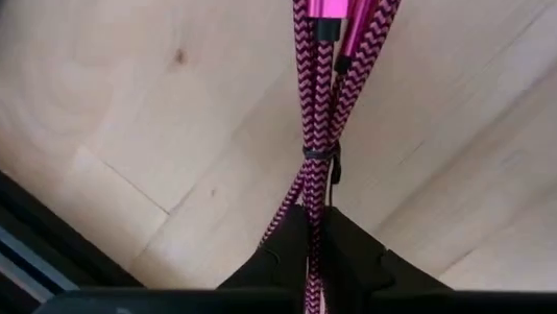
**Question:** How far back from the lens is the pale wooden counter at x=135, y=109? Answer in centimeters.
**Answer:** 11.9 cm.

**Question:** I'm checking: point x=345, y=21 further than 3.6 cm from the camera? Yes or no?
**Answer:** Yes.

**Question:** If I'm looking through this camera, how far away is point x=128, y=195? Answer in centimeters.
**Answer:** 13.0 cm.

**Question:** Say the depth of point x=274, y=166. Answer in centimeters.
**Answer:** 11.5 cm.

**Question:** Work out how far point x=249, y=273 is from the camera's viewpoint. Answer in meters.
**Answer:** 0.063 m.

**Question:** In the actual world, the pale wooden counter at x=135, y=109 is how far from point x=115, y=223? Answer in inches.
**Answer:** 1.9 in.

